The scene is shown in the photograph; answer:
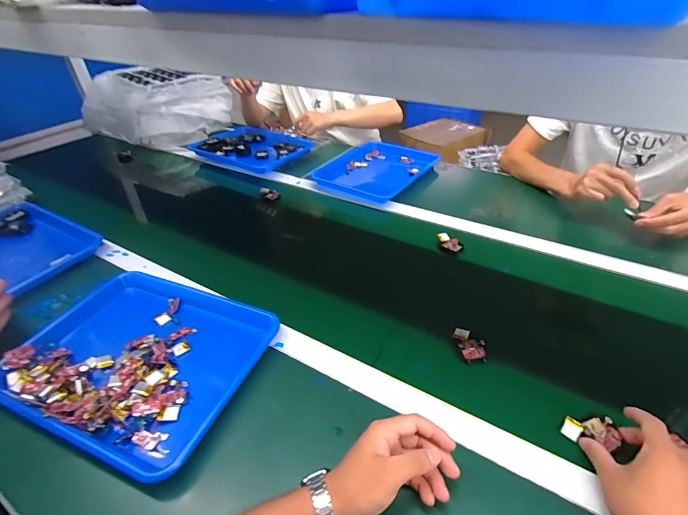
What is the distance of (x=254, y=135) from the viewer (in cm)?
116.3

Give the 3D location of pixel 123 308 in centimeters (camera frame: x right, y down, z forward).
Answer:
(-36.9, 8.4, 62.1)

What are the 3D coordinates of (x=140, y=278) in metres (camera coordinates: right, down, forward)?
(-0.355, 0.034, 0.645)

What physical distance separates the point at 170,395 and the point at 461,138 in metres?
2.236

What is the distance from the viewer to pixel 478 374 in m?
0.497

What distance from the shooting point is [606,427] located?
16.52 inches

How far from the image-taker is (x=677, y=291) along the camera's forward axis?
63.3 centimetres

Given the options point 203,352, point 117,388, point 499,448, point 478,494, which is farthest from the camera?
point 203,352

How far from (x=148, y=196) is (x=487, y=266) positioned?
1.239 metres

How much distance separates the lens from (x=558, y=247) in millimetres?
738

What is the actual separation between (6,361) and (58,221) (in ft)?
1.835

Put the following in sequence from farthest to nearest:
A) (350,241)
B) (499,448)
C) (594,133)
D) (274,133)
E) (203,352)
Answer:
1. (350,241)
2. (274,133)
3. (594,133)
4. (203,352)
5. (499,448)

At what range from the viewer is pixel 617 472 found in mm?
354

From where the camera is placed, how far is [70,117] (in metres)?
2.135

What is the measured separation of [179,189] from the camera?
4.167 feet

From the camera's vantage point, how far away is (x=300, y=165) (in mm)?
1052

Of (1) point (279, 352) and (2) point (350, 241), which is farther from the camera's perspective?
(2) point (350, 241)

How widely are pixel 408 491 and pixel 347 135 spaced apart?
3.706 ft

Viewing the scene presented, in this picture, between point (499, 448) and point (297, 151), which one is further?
point (297, 151)

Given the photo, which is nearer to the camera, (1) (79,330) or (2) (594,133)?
(1) (79,330)

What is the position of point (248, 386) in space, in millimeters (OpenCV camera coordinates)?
(-128, 174, 500)

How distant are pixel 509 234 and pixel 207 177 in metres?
0.914

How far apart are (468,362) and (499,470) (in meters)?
0.136
